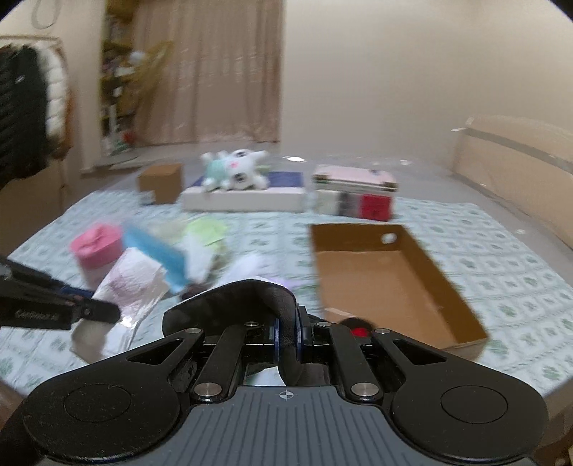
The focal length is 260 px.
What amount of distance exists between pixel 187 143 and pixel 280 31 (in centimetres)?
130.2

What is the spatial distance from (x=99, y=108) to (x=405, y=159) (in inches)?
90.60

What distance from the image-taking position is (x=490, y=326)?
0.359 meters

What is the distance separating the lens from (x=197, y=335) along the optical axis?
8.5cm

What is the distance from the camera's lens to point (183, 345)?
0.076 meters

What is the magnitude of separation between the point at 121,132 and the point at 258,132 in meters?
1.247

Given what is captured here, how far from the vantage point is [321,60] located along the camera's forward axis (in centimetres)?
127.0

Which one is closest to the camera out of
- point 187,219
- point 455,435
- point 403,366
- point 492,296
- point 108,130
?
point 455,435

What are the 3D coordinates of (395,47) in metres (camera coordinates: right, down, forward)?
(0.666, -1.218, 1.196)

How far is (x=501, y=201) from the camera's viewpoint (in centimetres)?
103.0

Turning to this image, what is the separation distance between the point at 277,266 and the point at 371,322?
221 mm

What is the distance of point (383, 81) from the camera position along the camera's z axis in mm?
1312

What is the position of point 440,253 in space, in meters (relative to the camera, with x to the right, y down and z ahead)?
(0.378, 0.012, 0.579)

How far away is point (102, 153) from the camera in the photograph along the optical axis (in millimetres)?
1724

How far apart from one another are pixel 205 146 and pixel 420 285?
200.6 centimetres

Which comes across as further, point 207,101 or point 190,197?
point 207,101

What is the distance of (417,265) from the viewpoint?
0.476 m

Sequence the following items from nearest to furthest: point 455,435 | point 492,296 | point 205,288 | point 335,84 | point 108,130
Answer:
point 455,435 → point 205,288 → point 492,296 → point 335,84 → point 108,130

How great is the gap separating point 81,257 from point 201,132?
7.104ft

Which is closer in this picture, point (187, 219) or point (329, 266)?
point (329, 266)

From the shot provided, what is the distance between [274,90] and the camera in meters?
1.924

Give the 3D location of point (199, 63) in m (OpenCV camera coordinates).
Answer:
(-0.748, -1.604, 1.849)

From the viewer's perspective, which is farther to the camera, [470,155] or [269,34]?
[269,34]
